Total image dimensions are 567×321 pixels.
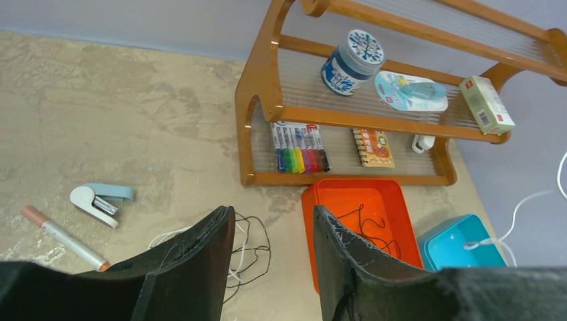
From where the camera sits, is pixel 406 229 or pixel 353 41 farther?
pixel 406 229

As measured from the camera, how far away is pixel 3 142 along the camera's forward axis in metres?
0.371

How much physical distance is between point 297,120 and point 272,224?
18.9 centimetres

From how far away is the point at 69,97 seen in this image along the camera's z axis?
16.74 inches

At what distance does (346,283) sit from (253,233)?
15.80 inches

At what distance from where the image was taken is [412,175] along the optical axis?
64.3cm

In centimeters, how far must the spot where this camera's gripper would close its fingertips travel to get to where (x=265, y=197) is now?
34.2

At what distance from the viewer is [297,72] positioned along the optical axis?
1.366 feet

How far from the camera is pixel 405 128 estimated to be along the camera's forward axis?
1.483ft

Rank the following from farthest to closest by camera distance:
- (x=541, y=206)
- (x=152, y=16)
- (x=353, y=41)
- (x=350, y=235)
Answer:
(x=541, y=206), (x=152, y=16), (x=353, y=41), (x=350, y=235)

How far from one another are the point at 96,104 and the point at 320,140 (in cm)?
37.3

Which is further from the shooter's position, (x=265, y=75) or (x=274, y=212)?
(x=274, y=212)

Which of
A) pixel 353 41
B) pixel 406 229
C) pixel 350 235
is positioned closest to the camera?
pixel 350 235

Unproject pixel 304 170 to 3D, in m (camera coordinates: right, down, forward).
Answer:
(0.029, 0.012, 0.499)

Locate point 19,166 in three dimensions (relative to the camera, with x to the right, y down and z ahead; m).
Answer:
(-0.348, 0.004, 0.368)

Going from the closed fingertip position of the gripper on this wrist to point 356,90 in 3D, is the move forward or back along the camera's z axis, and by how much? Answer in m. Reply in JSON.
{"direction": "forward", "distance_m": 0.274}

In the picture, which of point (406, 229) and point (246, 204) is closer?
point (246, 204)

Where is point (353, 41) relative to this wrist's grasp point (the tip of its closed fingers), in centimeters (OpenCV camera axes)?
(9.5, -18.6, 23.0)

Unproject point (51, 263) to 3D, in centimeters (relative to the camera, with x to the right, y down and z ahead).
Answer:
(-28.5, 12.1, 34.3)

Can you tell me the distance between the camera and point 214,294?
0.104 m

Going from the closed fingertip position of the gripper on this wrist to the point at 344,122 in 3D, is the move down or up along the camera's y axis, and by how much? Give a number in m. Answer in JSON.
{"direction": "up", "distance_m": 0.083}

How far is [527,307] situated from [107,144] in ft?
1.603

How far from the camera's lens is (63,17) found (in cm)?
43.6

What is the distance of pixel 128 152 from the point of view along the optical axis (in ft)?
1.402

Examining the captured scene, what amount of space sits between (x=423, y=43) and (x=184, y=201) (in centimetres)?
60.5

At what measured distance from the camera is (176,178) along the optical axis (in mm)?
441

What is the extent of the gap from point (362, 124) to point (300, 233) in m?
0.207
